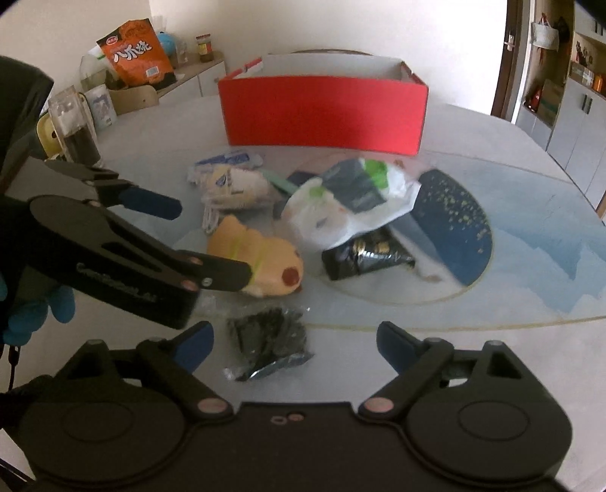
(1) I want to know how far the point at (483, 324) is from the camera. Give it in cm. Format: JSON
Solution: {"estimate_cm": 18.9}
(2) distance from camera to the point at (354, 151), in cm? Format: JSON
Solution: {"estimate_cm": 36.8}
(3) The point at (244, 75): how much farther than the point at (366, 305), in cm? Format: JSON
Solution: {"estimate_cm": 17.2}
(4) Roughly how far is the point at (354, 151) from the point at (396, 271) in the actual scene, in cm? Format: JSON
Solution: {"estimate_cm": 21.2}
